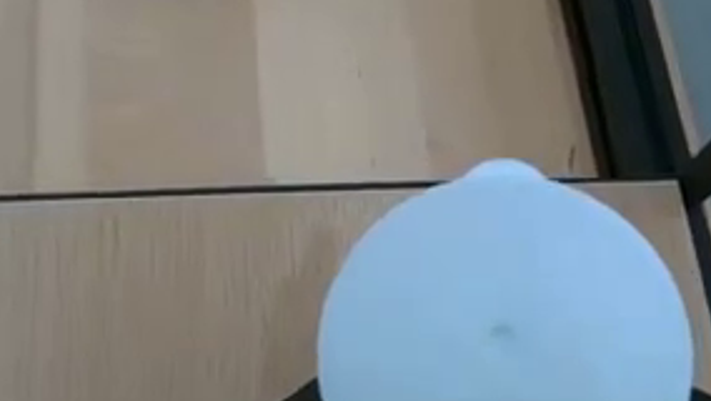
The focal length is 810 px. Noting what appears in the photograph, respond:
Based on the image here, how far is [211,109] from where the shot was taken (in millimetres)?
236

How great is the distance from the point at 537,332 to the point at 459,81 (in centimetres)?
17.7

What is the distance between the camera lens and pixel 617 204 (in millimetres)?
186

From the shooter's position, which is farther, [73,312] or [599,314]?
[73,312]

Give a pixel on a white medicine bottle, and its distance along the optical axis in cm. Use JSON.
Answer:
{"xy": [506, 362], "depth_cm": 7.9}

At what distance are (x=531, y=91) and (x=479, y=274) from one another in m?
0.18

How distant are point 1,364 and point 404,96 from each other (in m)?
0.14

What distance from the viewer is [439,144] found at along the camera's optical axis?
0.784 ft

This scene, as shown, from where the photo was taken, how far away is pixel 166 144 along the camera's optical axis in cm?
22.9

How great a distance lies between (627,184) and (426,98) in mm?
75

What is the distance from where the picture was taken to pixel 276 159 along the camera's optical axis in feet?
0.76

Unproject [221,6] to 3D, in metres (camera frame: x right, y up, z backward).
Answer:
(-0.039, 0.057, -0.251)

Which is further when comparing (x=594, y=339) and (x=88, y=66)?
(x=88, y=66)

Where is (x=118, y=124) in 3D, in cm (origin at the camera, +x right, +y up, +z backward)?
(-6.4, 2.0, -23.0)

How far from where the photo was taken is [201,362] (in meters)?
0.16

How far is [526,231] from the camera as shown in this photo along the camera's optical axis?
0.276 ft

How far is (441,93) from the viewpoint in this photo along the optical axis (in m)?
0.25

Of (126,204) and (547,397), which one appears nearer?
(547,397)
